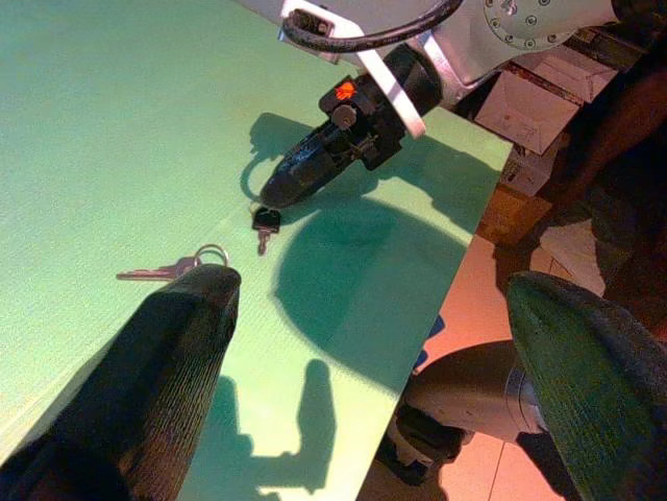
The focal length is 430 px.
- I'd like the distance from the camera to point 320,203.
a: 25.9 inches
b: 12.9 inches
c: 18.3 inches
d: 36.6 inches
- b
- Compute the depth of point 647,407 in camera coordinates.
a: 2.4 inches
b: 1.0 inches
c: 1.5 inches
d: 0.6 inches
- a
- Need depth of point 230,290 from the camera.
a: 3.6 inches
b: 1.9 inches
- a
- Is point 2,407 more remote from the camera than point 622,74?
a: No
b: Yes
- a
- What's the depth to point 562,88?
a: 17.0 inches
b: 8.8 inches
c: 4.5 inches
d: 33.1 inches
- d
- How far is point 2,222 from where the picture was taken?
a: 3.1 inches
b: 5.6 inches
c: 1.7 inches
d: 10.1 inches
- d
